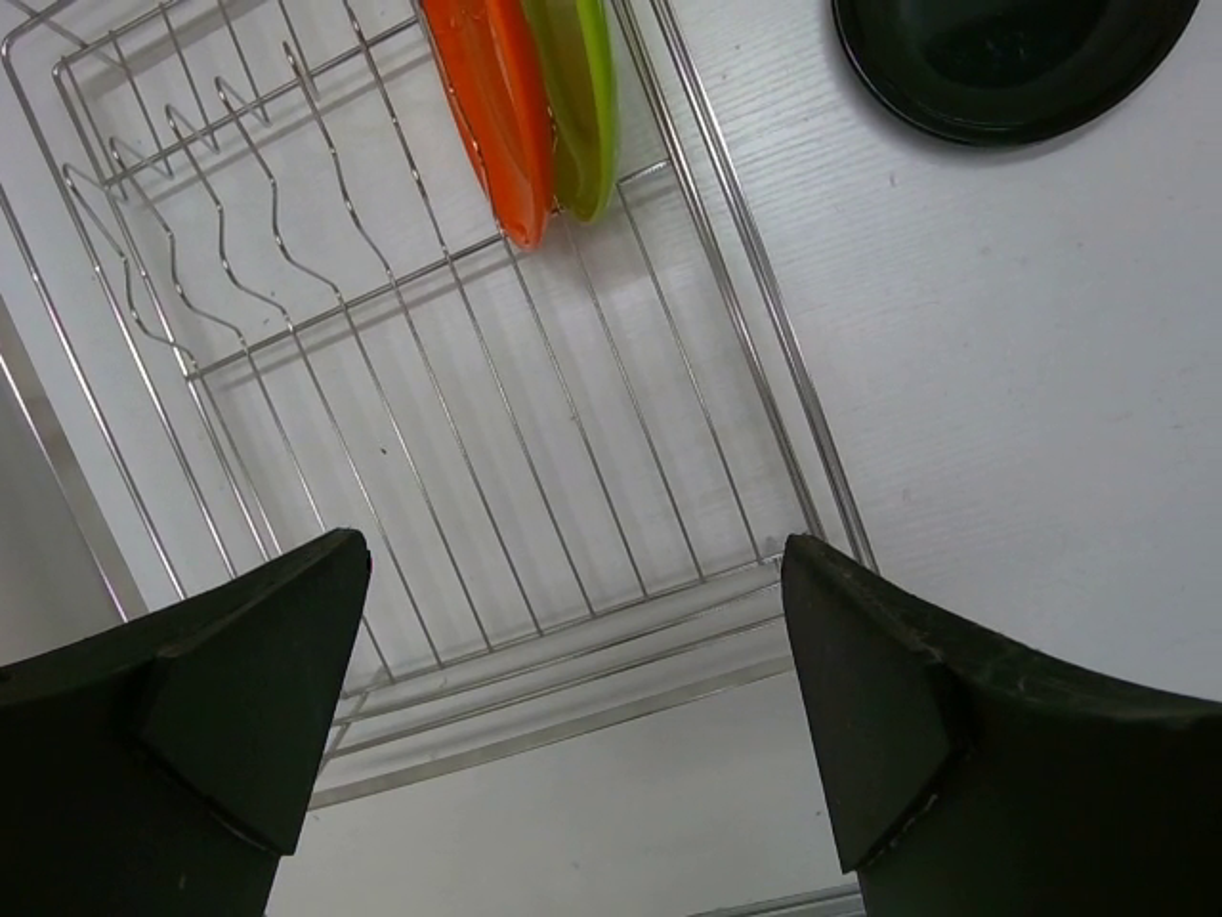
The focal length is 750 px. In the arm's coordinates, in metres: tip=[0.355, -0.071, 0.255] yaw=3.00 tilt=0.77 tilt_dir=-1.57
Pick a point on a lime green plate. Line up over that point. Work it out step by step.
Lime green plate: at (587, 52)
Spot straight below the gripper: (653, 440)
Offset right in the image ≈ -0.013 m
Offset up in the image ≈ 0.134 m
Image right, in the arm's axes = (cos(yaw), sin(yaw)) = (cos(3.00), sin(3.00)) = (-0.990, 0.141)
Image up, in the arm's axes = (-sin(yaw), cos(yaw)) = (-0.141, -0.990)
Move = offset right × image right + offset up × image up = -0.013 × (-0.990, 0.141) + 0.134 × (-0.141, -0.990) = (-0.006, -0.134) m
Goal = tip + move = (0.355, -0.071) + (-0.006, -0.134) = (0.349, -0.205) m
Distance to move = √((-0.006)² + (-0.134)²) = 0.134 m
Already lined up (within 0.02 m)? 0.134 ≥ 0.02, so no
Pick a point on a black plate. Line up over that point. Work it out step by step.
Black plate: at (978, 71)
Spot straight below the gripper: (653, 440)
Offset right in the image ≈ 0.144 m
Offset up in the image ≈ 0.168 m
Image right, in the arm's axes = (cos(yaw), sin(yaw)) = (cos(3.00), sin(3.00)) = (-0.990, 0.141)
Image up, in the arm's axes = (-sin(yaw), cos(yaw)) = (-0.141, -0.990)
Move = offset right × image right + offset up × image up = 0.144 × (-0.990, 0.141) + 0.168 × (-0.141, -0.990) = (-0.166, -0.146) m
Goal = tip + move = (0.355, -0.071) + (-0.166, -0.146) = (0.189, -0.217) m
Distance to move = √((-0.166)² + (-0.146)²) = 0.221 m
Already lined up (within 0.02 m)? 0.221 ≥ 0.02, so no
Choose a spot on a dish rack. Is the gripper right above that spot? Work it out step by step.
Dish rack: at (291, 335)
Spot straight below the gripper: (653, 440)
Offset right in the image ≈ -0.196 m
Offset up in the image ≈ 0.054 m
Image right, in the arm's axes = (cos(yaw), sin(yaw)) = (cos(3.00), sin(3.00)) = (-0.990, 0.141)
Image up, in the arm's axes = (-sin(yaw), cos(yaw)) = (-0.141, -0.990)
Move = offset right × image right + offset up × image up = -0.196 × (-0.990, 0.141) + 0.054 × (-0.141, -0.990) = (0.186, -0.081) m
Goal = tip + move = (0.355, -0.071) + (0.186, -0.081) = (0.541, -0.152) m
Distance to move = √(0.186² + (-0.081)²) = 0.203 m
Lined up (within 0.02 m)? 0.203 ≥ 0.02, so no
